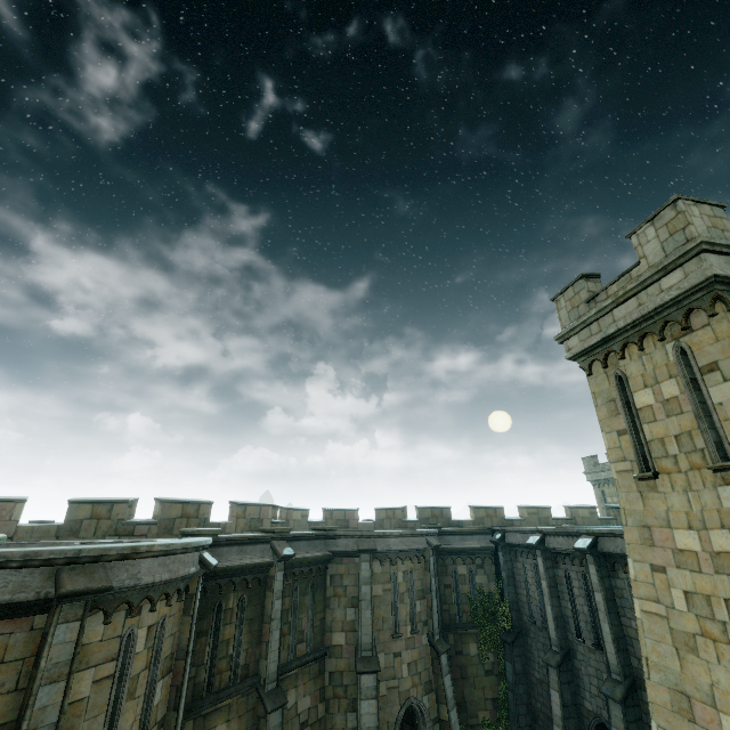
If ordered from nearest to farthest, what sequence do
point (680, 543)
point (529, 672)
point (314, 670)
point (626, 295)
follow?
point (680, 543)
point (626, 295)
point (314, 670)
point (529, 672)

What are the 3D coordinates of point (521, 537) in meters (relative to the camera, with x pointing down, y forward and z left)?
(8.87, 18.73, -8.05)

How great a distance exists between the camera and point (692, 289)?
733cm

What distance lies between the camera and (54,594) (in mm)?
6766

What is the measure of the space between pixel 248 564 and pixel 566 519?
901 inches

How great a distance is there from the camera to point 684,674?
6.94 meters

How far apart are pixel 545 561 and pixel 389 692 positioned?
873 cm

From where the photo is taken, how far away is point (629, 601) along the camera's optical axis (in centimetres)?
1300

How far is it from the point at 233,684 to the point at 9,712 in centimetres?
757

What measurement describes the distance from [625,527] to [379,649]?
40.4 ft

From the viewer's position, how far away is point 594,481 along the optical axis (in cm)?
3231

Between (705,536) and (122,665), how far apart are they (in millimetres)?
12124

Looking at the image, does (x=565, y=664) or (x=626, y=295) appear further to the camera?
(x=565, y=664)

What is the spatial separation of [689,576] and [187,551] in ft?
36.8

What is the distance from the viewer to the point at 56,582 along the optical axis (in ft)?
22.0

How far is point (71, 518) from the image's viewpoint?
549 inches

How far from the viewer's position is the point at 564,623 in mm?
15805

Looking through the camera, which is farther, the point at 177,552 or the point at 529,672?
the point at 529,672

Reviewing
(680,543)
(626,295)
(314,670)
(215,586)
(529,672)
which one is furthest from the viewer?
(529,672)

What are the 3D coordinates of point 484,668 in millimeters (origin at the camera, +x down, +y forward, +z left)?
(15173, 18219, -5950)

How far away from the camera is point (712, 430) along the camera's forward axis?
23.2 ft

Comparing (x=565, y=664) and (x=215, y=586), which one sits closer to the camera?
(x=215, y=586)

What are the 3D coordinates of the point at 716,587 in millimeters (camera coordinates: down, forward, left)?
(4052, 6633, -6394)
